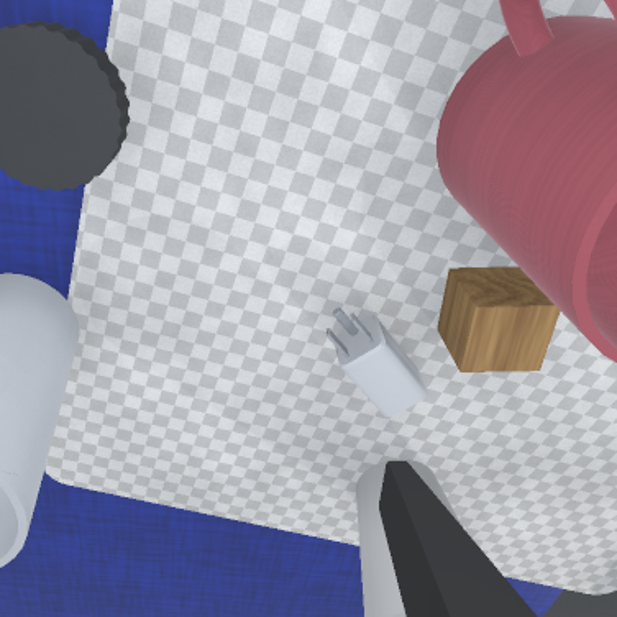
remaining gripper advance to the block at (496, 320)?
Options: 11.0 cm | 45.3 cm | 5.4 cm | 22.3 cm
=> 11.0 cm
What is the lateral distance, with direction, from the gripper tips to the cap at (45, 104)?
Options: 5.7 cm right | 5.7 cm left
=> 5.7 cm left
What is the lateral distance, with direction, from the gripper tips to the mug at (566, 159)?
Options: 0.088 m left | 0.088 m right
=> 0.088 m right
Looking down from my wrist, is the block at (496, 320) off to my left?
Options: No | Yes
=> No
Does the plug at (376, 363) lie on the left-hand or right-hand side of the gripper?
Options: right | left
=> right
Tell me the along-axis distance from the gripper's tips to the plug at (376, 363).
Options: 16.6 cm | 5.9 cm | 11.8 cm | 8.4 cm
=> 11.8 cm
